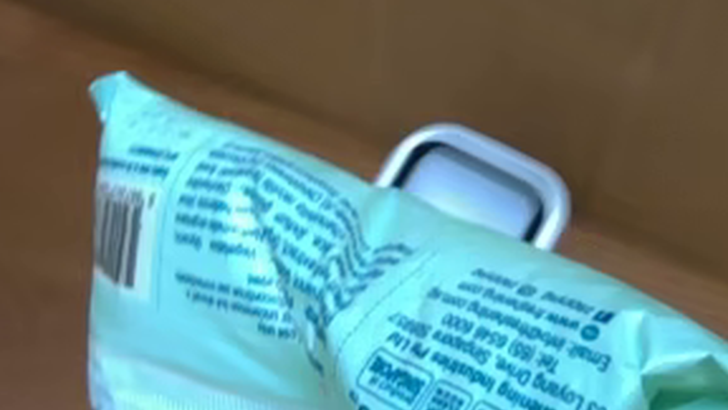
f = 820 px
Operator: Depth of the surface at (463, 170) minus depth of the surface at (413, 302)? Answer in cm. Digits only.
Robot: 29.5
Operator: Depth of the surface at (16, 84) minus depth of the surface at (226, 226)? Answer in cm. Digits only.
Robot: 43.7
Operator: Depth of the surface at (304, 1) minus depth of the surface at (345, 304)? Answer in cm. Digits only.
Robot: 37.7
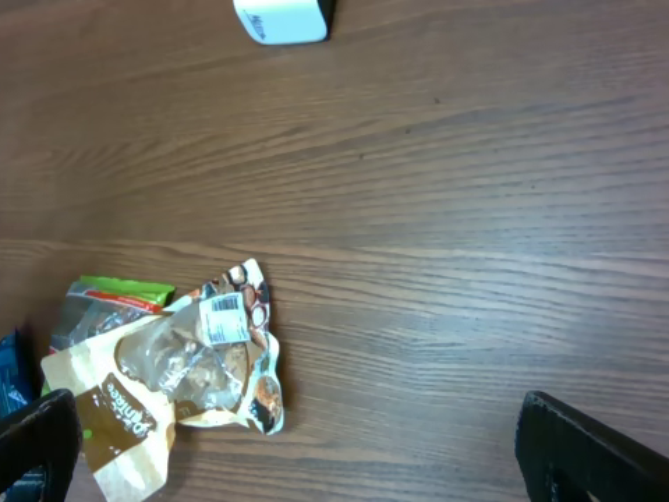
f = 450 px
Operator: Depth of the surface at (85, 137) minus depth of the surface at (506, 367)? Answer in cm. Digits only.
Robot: 21.1
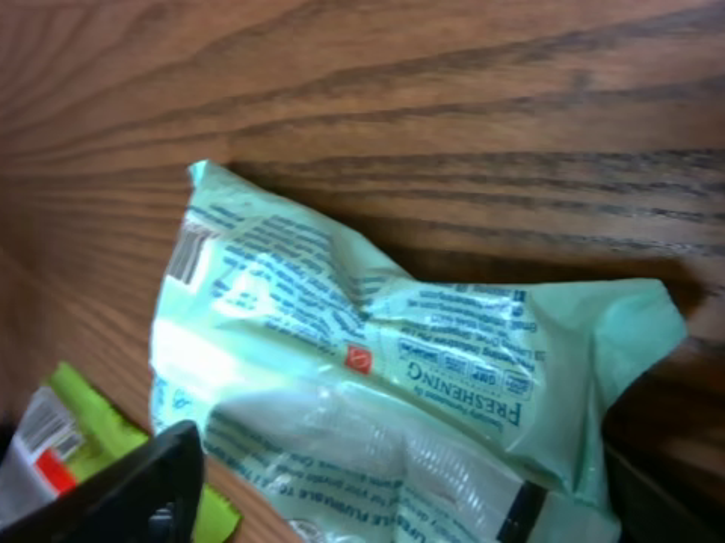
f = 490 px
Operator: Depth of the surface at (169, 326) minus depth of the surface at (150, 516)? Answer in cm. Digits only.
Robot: 3.3
